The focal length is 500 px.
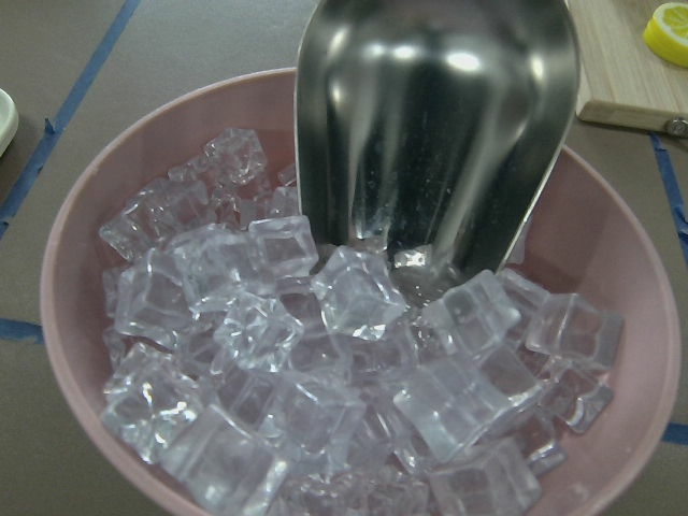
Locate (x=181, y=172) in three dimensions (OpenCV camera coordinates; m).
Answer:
(-0.069, -0.037, 0.211)

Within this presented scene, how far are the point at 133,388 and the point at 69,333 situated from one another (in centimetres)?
2.7

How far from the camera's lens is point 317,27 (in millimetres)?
177

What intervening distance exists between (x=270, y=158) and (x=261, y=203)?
0.073 ft

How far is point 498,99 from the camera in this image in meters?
0.179

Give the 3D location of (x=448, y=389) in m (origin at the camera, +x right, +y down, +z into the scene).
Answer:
(0.037, 0.046, 0.178)

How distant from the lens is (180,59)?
35.4cm

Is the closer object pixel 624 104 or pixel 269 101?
pixel 269 101

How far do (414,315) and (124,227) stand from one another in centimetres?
11.6

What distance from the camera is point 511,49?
171 mm

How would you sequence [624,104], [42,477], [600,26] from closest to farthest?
[42,477] < [624,104] < [600,26]

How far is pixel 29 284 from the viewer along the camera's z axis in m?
0.256

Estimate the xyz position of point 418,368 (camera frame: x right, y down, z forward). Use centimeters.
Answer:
(2.7, 3.9, 18.1)

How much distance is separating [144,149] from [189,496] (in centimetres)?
13.5

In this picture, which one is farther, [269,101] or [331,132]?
[269,101]

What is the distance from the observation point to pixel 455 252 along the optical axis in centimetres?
20.9

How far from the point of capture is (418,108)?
0.622 ft

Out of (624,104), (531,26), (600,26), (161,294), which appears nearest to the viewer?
(531,26)

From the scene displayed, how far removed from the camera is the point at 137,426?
0.159 metres

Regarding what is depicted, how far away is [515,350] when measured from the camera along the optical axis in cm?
19.1

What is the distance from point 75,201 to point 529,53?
167mm

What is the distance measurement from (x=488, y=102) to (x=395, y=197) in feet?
0.169

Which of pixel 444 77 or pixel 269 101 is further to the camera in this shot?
pixel 269 101
